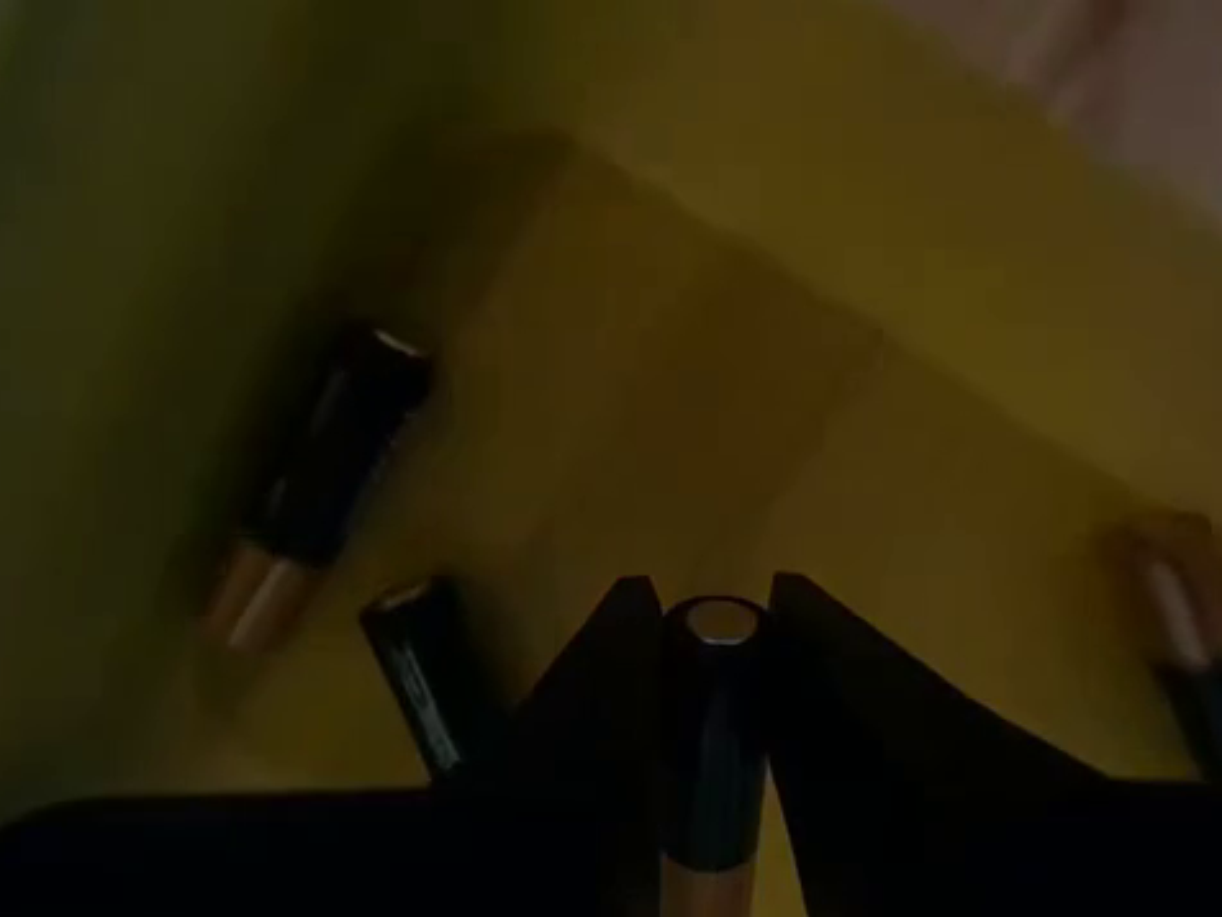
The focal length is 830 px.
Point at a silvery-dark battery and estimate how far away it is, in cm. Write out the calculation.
Pixel: (412, 620)
Endpoints: (396, 695), (478, 657)
Apparent size = sqrt((478 - 396)^2 + (695 - 657)^2) = 90 px
True size: about 1.3 cm
Depth = focal length * true size / apparent size = 830 * 1.3 / 90 = 12.0 cm
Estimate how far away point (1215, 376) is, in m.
0.114
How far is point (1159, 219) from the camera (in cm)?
11.1
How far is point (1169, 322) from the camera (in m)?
0.113
